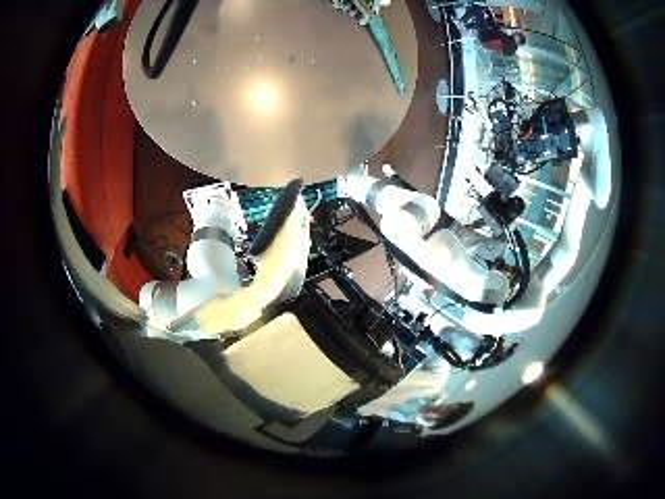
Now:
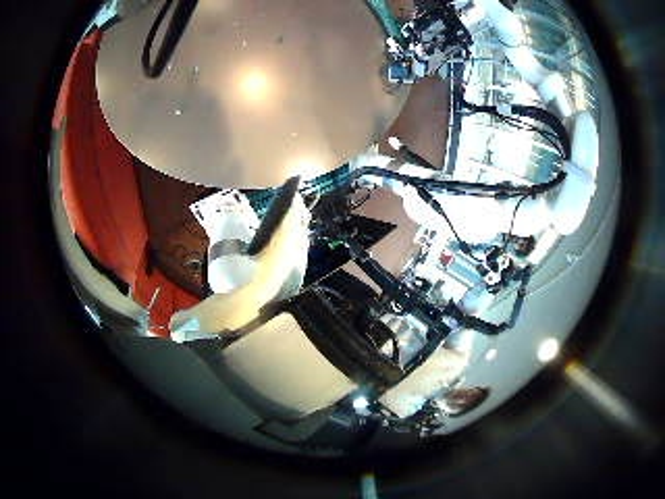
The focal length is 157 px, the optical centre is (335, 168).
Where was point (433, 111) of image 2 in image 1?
[429, 144]
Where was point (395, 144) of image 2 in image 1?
[388, 172]
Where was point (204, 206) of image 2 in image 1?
[196, 195]
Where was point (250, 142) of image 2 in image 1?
[250, 142]
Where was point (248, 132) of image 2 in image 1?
[250, 133]
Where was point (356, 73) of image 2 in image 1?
[354, 98]
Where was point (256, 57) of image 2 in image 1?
[269, 69]
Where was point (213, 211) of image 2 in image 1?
[203, 200]
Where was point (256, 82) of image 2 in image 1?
[266, 91]
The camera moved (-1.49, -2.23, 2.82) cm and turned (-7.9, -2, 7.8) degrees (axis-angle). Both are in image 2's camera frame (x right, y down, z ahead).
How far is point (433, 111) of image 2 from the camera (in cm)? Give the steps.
Same point in image 1: (429, 144)
Lens distortion: too large to triangulate
Depth by eye ≈ 204.5 cm
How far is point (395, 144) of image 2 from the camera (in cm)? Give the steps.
Same point in image 1: (388, 172)
Lens distortion: small
Without the rotation = (388, 172) rotated by (7.9, 2, -7.8) degrees = (393, 142)
Disparity in x = 393 − 395 = -2 px, too small to triangulate
Depth by eye ≈ 163.0 cm
